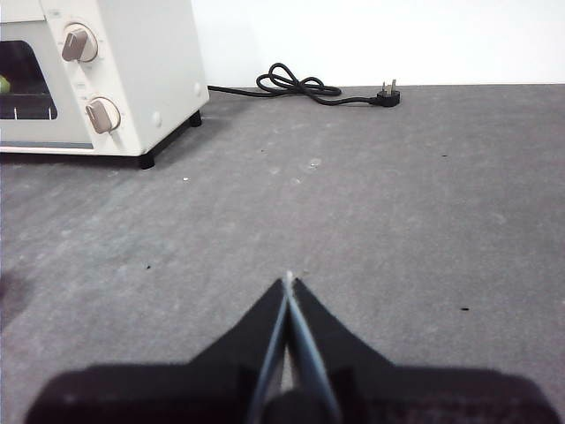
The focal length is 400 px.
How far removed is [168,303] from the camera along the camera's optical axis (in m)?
0.30

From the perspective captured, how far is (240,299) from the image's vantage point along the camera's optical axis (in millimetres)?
297

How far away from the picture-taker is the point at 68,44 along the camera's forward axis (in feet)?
1.29

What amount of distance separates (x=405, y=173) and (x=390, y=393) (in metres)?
0.41

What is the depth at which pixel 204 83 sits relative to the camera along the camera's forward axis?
0.60 meters

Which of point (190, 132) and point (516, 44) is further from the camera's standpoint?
point (516, 44)

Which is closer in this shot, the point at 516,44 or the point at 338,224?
the point at 338,224

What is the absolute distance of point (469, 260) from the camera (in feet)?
1.03

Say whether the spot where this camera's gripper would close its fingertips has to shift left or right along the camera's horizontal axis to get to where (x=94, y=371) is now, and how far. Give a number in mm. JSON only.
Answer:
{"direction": "left", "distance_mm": 27}

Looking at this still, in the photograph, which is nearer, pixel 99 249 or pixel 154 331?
pixel 154 331

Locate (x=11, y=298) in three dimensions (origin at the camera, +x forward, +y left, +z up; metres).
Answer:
(0.316, 0.220, -0.069)

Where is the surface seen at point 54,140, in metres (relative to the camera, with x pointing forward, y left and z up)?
(0.481, 0.283, 0.085)

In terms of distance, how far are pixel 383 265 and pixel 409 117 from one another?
33.5 cm

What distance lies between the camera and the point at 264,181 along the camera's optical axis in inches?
17.67

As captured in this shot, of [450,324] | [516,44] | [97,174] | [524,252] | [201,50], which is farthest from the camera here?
[201,50]

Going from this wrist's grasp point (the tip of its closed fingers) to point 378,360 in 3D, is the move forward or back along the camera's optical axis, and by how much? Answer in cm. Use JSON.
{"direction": "back", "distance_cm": 5.2}

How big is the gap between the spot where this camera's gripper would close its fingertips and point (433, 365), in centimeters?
15.2

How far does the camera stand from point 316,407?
3.36 inches

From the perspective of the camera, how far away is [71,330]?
284 mm

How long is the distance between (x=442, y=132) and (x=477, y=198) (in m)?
0.16

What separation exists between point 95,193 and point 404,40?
0.54 metres

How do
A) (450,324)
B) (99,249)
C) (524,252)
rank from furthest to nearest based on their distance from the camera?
(99,249)
(524,252)
(450,324)

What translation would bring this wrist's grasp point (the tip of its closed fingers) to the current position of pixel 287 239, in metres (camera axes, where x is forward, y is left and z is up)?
(0.221, 0.002, 0.000)

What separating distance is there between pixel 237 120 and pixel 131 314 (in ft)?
1.30

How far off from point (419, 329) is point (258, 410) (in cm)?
20.9

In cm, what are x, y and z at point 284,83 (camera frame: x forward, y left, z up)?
(70.8, 0.9, 22.7)

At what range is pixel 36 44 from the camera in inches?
16.31
